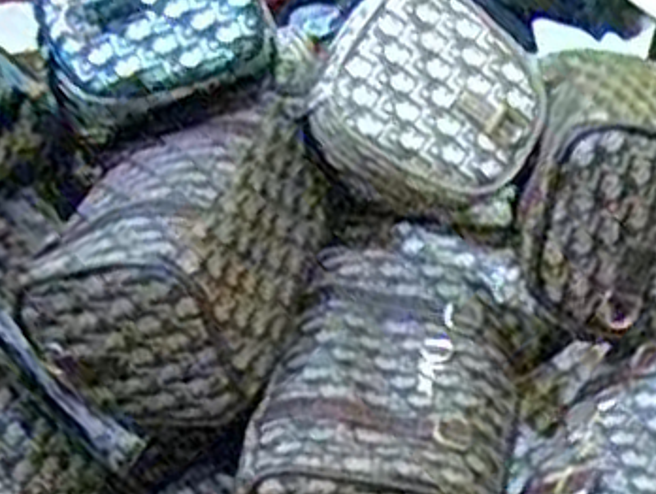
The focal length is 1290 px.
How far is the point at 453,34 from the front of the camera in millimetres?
857

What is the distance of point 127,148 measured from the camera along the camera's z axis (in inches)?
35.84

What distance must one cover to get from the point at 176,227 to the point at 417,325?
7.00 inches

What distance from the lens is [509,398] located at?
0.826 m

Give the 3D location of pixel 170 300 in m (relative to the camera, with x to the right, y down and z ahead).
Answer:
(-0.092, 0.032, 0.764)

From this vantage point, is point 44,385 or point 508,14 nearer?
point 44,385

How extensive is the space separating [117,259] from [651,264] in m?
0.316

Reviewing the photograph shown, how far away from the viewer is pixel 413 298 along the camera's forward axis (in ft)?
2.816

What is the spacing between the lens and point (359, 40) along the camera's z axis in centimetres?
86.6

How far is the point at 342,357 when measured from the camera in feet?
2.640

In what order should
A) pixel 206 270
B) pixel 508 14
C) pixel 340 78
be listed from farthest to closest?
pixel 508 14 → pixel 340 78 → pixel 206 270

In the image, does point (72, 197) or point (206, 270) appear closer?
point (206, 270)

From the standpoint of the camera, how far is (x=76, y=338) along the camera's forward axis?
2.664 feet

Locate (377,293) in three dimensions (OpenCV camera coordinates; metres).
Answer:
(0.033, 0.031, 0.857)

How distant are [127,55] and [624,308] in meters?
0.369

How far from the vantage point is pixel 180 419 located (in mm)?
811

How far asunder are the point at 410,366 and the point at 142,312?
0.552 ft

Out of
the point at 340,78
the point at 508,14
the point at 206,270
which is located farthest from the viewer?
the point at 508,14

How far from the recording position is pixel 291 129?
912 mm

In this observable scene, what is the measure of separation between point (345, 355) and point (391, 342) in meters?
0.034

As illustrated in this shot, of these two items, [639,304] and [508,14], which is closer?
[639,304]

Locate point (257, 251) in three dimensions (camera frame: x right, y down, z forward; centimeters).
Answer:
(-4.4, 0.3, 82.3)

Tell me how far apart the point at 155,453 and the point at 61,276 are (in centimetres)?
12.9
